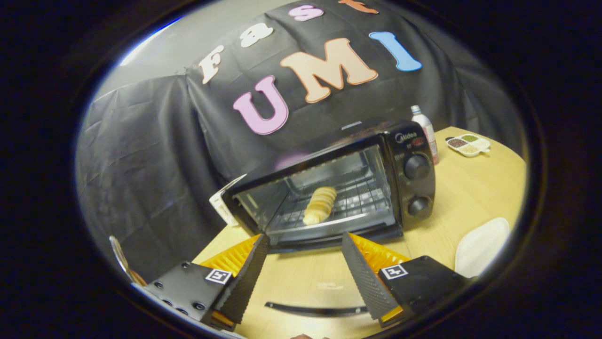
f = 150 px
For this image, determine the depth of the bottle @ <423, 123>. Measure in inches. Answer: 12.0 in
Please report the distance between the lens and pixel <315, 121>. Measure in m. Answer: 0.662 m
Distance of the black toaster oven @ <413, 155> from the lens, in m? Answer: 0.156 m
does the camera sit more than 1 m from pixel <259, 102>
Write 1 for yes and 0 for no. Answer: 0
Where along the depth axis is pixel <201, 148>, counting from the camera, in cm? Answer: 81.8 cm
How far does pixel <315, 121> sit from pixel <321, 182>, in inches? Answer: 14.8 in
